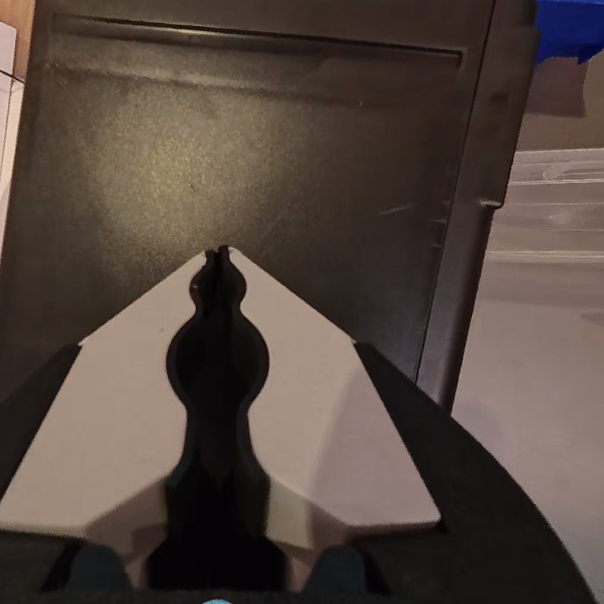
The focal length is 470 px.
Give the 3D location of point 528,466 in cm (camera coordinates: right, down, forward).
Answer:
(15.7, 12.0, 37.3)

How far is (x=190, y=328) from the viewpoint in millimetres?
99

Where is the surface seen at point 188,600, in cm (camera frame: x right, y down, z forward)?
(-1.3, 3.3, 5.0)

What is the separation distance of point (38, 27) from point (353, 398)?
16.3 cm

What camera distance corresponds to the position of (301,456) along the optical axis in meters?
0.074

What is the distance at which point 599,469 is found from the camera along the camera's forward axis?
1.225 feet

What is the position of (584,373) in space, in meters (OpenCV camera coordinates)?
(0.192, 0.051, 0.371)

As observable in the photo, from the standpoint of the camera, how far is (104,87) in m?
0.149

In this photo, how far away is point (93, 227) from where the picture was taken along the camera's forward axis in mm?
151

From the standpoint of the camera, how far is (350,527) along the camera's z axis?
66 millimetres

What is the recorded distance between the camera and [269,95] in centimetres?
15.0

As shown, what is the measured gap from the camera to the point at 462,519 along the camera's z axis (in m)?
0.069

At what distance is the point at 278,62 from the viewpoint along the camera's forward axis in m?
0.149

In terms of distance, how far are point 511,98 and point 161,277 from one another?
119mm

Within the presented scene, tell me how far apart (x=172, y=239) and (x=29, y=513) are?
0.105m
